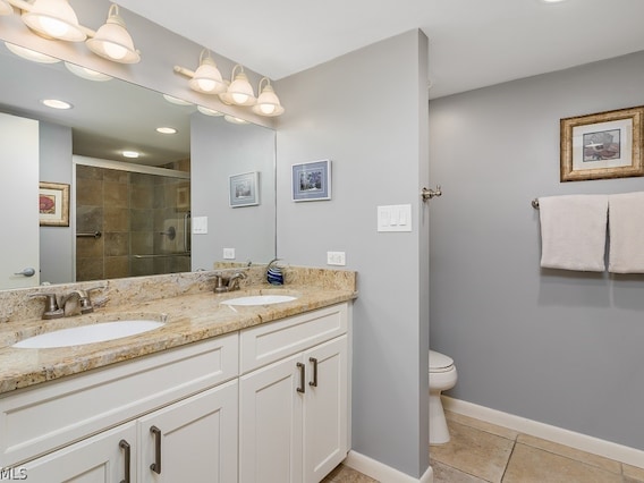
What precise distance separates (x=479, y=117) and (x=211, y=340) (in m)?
2.21

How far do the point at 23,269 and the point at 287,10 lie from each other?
5.00 ft

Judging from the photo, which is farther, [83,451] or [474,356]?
[474,356]

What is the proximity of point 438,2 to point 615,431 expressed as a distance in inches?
94.1

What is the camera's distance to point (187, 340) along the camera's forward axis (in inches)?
40.3

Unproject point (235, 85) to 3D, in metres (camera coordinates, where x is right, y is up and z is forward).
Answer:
(-0.46, 0.83, 1.80)

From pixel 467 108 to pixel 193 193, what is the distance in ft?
6.23

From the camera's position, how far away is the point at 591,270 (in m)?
1.96

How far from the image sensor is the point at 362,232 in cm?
183

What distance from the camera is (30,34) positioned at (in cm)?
121

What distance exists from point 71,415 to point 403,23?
193 centimetres

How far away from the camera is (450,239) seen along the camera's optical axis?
2.47 metres

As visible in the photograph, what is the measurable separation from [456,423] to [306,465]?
4.14 feet

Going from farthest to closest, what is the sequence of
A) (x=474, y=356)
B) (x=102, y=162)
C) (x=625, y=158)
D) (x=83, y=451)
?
(x=474, y=356) > (x=625, y=158) > (x=102, y=162) > (x=83, y=451)

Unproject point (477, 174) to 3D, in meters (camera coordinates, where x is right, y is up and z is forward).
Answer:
(1.05, 0.46, 2.36)

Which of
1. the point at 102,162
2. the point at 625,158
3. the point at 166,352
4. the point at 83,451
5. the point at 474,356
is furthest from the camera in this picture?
the point at 474,356

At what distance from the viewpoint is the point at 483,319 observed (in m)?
2.34

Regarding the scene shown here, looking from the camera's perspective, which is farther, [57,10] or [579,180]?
[579,180]

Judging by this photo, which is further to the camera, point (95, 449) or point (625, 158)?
point (625, 158)

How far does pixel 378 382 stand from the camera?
1782 mm

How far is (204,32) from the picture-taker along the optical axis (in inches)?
65.1

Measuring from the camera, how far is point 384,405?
1757 mm

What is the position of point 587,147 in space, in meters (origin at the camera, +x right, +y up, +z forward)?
(1.51, 0.53, 2.01)
